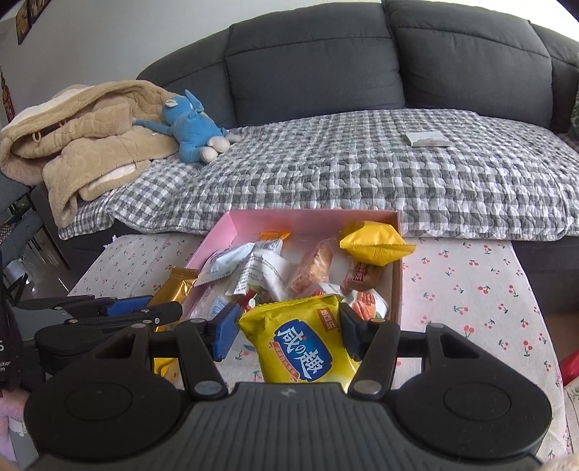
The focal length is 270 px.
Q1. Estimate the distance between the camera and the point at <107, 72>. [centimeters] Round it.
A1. 106

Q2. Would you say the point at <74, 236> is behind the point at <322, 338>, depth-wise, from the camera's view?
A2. Yes

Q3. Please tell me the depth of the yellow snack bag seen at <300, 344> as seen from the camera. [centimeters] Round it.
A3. 12

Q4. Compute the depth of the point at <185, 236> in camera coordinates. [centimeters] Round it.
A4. 48

